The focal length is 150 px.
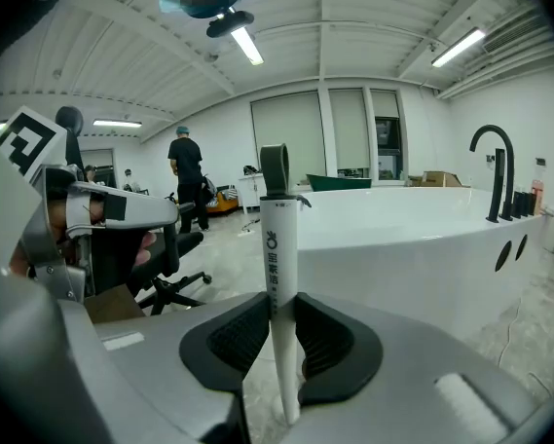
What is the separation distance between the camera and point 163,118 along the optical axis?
2.497m

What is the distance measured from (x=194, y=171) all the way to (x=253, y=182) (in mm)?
1118

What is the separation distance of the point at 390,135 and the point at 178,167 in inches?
156.41

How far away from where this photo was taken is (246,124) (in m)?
2.805

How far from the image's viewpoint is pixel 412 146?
83.62 inches

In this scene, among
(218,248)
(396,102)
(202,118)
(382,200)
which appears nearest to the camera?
(382,200)

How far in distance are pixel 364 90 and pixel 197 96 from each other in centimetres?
353.9

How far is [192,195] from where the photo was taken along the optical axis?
1911 mm

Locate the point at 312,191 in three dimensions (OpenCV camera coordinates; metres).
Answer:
(0.730, -0.640, 2.958)

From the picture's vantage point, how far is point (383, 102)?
210.8 cm

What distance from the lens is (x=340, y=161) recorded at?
9.005 feet

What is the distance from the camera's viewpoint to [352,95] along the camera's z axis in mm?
2208

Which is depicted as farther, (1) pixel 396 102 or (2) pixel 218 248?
(1) pixel 396 102

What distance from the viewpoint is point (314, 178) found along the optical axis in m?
2.336

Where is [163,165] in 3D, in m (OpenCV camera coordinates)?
(-3.279, -1.600, 3.458)

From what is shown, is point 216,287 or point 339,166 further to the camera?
point 339,166

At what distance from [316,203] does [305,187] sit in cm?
231.9

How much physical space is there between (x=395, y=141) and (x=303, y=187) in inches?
91.73

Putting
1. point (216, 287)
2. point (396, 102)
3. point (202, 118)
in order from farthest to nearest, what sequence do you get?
point (202, 118)
point (396, 102)
point (216, 287)

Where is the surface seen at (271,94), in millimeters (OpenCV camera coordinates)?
(-153, -2679, 2498)

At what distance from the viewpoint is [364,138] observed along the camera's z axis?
2.466 m

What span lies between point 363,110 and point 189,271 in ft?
12.735

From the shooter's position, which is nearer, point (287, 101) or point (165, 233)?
point (165, 233)
